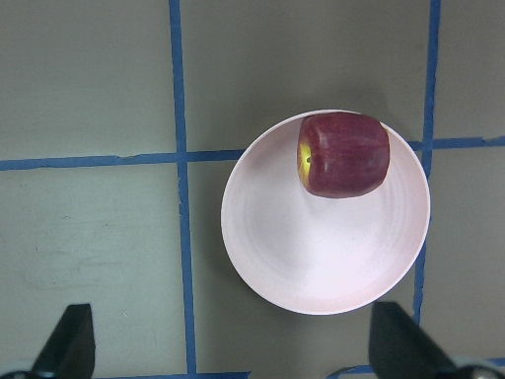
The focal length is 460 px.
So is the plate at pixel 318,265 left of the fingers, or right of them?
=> right
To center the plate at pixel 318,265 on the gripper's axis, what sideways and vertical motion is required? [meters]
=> 0.104m right, 0.087m down
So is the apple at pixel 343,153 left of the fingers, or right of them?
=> right
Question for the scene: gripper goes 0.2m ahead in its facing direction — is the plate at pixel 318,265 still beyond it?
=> yes
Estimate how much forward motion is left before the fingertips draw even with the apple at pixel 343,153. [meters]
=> 0.232m
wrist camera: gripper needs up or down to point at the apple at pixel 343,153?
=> up
